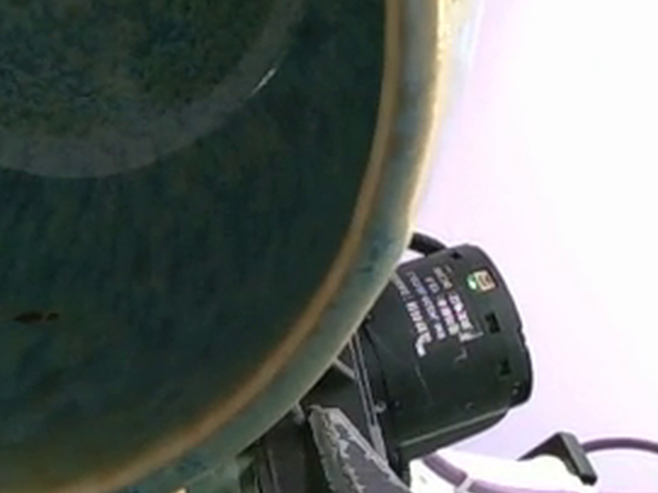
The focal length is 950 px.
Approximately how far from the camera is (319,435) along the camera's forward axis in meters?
0.124

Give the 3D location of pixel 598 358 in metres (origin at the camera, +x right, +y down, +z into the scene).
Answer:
(0.239, 0.101, 0.871)

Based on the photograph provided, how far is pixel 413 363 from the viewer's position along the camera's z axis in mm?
281

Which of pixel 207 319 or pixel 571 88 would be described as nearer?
pixel 207 319

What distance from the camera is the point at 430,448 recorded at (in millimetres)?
302

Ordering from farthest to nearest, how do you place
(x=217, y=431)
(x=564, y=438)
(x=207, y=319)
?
(x=564, y=438) > (x=207, y=319) > (x=217, y=431)

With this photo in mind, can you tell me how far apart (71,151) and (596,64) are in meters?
0.825

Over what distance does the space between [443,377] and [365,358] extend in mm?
23

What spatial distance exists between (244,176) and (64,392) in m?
0.034

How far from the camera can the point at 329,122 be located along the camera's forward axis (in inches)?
4.34

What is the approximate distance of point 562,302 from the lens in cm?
87.5

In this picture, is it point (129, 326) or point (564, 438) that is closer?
point (129, 326)

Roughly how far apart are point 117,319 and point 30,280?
14mm

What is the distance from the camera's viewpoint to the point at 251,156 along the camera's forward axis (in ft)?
0.386

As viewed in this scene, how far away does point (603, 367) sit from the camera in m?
0.870

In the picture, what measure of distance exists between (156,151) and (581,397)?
31.33 inches

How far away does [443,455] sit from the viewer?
0.430 metres

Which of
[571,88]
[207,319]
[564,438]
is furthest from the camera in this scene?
[571,88]

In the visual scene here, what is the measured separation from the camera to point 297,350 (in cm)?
7.6

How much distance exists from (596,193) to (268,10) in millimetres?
797

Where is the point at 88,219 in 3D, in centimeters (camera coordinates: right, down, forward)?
(-3.2, -0.3, 12.1)

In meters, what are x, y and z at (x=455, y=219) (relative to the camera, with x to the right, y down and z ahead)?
(0.113, -0.024, 0.882)
